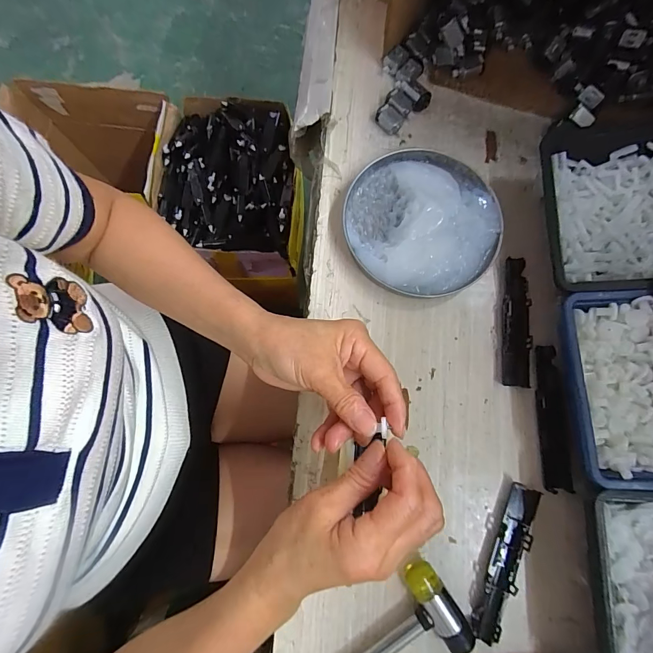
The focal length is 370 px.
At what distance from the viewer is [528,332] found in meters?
0.33

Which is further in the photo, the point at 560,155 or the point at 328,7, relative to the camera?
the point at 328,7

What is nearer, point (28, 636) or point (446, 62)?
point (28, 636)

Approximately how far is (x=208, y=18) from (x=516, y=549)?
1.63 metres

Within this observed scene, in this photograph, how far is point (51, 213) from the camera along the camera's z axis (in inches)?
9.27

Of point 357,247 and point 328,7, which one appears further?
point 328,7

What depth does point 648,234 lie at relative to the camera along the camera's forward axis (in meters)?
0.32

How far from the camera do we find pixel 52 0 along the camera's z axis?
4.067 ft

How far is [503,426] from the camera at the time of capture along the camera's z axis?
32.2 cm

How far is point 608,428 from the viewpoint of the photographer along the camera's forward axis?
0.894 ft

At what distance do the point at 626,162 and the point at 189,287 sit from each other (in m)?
0.39

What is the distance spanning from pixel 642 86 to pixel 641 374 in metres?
0.29

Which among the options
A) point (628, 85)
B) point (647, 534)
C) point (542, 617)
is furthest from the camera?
point (628, 85)

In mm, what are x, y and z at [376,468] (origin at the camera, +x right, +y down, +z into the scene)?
(30, 86, 223)

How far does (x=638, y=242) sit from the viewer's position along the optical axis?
1.070 ft

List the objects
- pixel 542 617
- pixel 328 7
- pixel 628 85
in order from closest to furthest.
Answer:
1. pixel 542 617
2. pixel 628 85
3. pixel 328 7

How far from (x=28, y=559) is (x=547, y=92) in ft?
1.88

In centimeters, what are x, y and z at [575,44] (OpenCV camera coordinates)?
(25.1, -28.5, 37.2)

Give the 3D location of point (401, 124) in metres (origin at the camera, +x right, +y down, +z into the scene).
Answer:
(0.075, -0.203, 0.370)

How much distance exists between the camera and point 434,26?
39.4cm

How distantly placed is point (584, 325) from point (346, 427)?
0.677 feet

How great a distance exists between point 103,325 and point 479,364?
0.30 meters

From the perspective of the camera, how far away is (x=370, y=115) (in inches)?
14.93
